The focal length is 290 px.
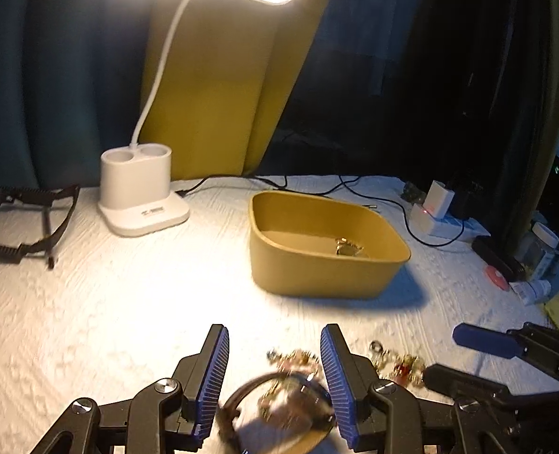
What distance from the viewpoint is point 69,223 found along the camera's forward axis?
0.897 feet

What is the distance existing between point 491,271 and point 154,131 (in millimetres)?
578

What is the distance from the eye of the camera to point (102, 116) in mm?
325

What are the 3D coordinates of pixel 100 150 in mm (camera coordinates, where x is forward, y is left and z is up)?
(340, 248, 113)

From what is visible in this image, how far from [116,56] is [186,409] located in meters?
0.40

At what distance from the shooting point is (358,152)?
66.2 cm

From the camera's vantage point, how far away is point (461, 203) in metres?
0.49

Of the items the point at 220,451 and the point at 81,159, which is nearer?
the point at 220,451

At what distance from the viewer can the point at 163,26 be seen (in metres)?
0.29

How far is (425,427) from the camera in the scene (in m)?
0.06

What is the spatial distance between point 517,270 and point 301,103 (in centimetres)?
55.2

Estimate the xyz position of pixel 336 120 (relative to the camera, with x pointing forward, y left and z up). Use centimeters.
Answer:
(65.2, -13.4, 25.5)

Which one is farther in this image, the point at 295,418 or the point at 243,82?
the point at 243,82

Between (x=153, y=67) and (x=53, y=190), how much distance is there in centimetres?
22.3

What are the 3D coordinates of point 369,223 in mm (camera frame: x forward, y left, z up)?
(344, -111, 5)

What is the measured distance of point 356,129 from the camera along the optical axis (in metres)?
0.68

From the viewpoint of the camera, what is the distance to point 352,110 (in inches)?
25.94

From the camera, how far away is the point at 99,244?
0.26 m

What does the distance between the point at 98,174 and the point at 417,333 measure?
1.460 ft

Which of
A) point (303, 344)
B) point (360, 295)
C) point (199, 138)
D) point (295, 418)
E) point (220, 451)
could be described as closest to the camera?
point (220, 451)

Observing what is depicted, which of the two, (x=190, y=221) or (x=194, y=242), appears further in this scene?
(x=190, y=221)

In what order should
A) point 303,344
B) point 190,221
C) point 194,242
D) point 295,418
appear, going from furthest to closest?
point 190,221 > point 194,242 > point 303,344 > point 295,418

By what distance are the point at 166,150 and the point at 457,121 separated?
0.95 m
